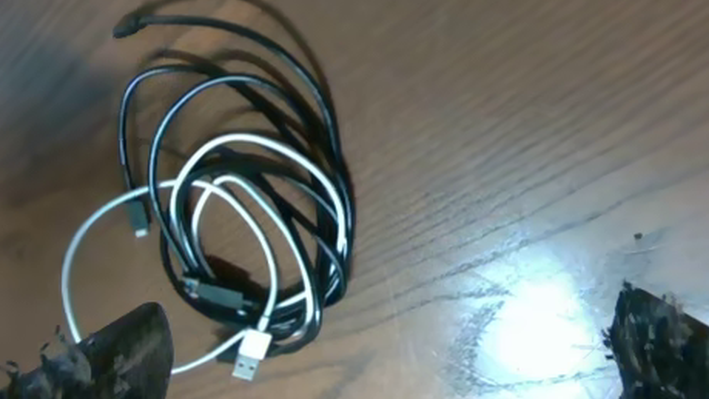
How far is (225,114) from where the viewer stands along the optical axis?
0.889ft

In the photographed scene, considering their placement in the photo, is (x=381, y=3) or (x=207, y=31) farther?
(x=207, y=31)

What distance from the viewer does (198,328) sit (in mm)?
322

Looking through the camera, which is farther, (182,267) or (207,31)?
(182,267)

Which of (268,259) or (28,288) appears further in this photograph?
(28,288)

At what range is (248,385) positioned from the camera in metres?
0.32

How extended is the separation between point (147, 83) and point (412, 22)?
159 millimetres

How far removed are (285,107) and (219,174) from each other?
5.6 centimetres

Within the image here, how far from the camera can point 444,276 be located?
0.815 ft

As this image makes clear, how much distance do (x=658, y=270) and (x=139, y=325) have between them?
0.21 m

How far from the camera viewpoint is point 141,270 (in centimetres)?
32.7

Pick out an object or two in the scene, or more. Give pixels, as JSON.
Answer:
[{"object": "cables", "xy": [236, 227]}]

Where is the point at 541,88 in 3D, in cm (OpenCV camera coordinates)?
(8.0, -4.7, 20.7)

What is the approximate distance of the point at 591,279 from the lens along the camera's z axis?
0.727 ft

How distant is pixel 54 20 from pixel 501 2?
0.856ft

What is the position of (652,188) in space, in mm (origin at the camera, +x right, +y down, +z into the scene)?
(124, -4, 201)

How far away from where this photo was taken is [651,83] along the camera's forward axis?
0.19 meters

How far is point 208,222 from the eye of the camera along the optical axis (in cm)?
29.6
